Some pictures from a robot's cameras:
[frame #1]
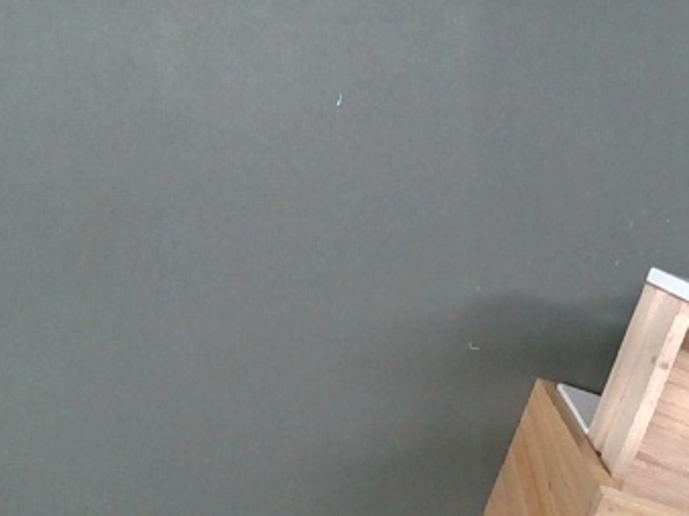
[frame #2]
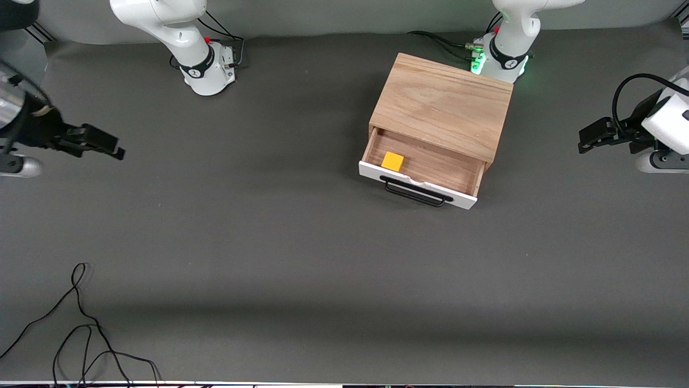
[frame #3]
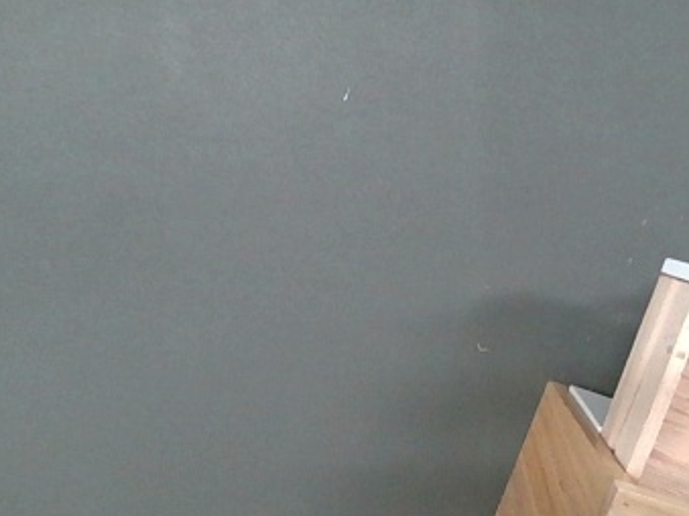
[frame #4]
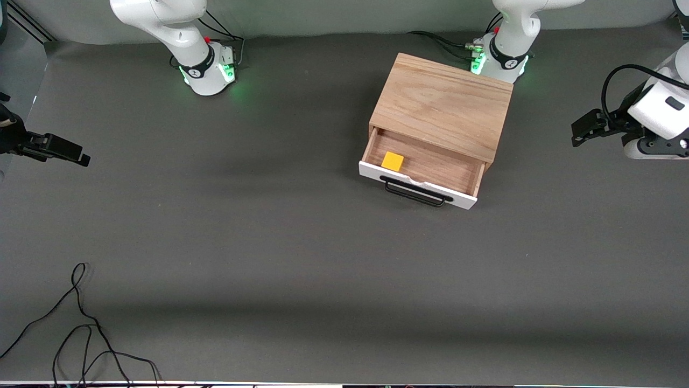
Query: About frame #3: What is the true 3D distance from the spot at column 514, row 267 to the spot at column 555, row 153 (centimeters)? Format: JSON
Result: {"answer_cm": 8}
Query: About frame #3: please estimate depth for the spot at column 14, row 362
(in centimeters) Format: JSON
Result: {"answer_cm": 60}
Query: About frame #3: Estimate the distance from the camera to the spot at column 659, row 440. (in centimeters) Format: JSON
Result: {"answer_cm": 44}
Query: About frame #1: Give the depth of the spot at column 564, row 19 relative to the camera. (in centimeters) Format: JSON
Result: {"answer_cm": 55}
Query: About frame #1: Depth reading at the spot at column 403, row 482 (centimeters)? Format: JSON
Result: {"answer_cm": 61}
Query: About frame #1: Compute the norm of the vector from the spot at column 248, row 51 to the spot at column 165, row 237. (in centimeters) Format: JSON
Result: {"answer_cm": 14}
